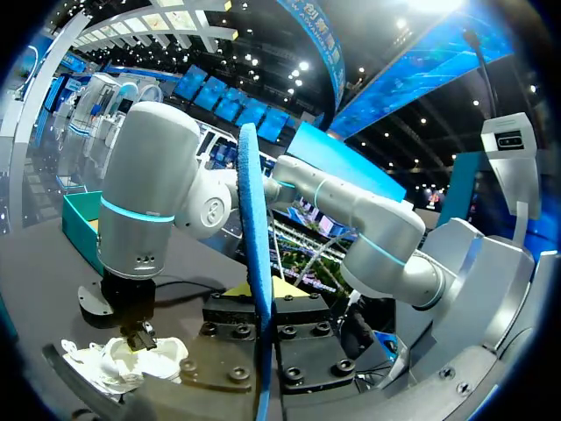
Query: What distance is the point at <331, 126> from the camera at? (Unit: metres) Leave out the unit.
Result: 5.48
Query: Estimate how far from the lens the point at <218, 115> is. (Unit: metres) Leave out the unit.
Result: 5.90
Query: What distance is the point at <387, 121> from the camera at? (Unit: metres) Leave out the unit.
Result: 4.54
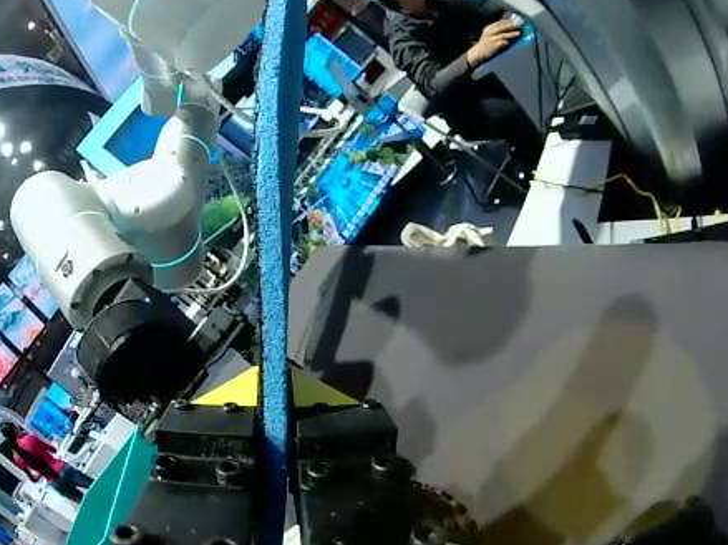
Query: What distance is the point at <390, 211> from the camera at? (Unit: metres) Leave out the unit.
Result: 2.85
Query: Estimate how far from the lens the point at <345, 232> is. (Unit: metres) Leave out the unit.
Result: 2.58
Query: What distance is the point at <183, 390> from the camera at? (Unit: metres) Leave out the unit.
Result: 0.24
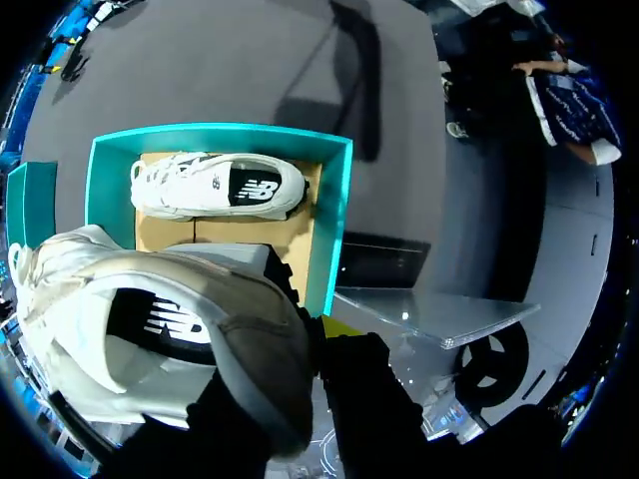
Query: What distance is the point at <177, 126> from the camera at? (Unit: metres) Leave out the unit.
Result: 0.18
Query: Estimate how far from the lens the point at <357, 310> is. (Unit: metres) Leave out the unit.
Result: 0.41
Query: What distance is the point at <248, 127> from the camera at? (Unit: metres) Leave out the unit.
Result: 0.19
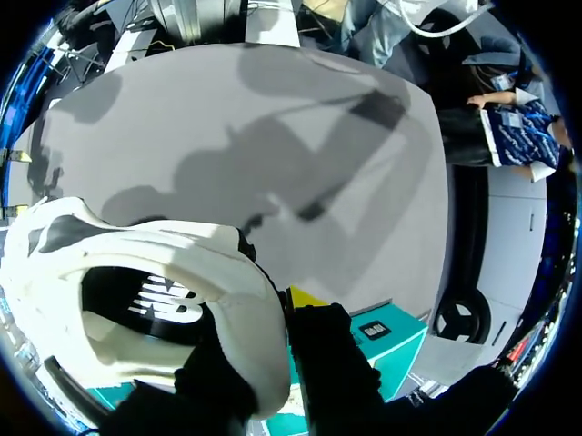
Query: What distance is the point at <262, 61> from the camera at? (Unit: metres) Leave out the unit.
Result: 0.29
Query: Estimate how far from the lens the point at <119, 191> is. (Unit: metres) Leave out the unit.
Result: 0.26
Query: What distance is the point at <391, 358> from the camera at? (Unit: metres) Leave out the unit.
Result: 0.36
